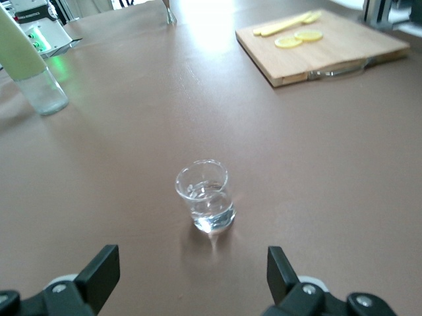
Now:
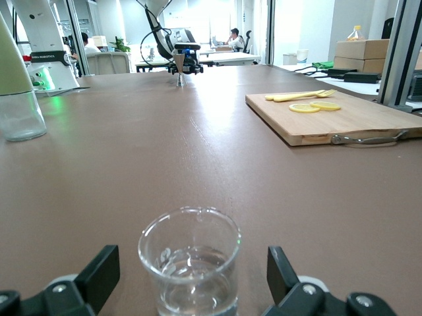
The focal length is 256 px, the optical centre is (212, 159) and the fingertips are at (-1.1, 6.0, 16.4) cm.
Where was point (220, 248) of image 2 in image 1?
[217, 180]
